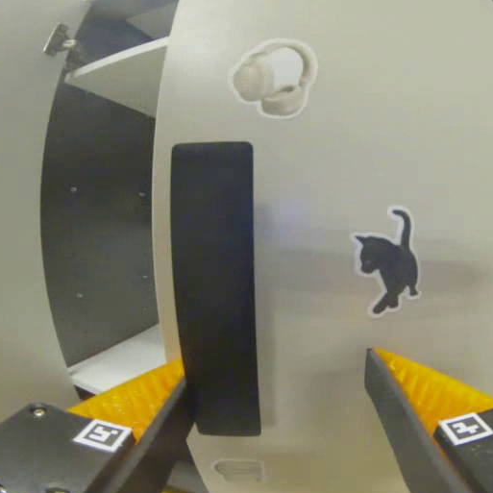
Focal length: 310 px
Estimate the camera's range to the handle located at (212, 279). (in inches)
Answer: 4.5 in
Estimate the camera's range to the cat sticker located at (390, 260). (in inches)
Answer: 5.7 in
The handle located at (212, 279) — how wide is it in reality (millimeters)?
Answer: 31 mm
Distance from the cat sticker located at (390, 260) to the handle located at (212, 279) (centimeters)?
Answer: 8.7 cm
